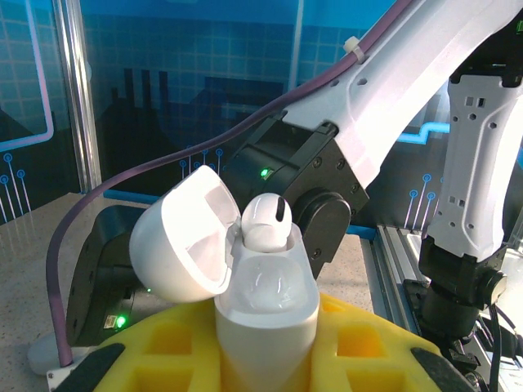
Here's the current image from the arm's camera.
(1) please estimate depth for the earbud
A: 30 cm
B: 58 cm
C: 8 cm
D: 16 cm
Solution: C
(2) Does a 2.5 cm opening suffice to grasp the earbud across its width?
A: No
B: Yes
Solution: B
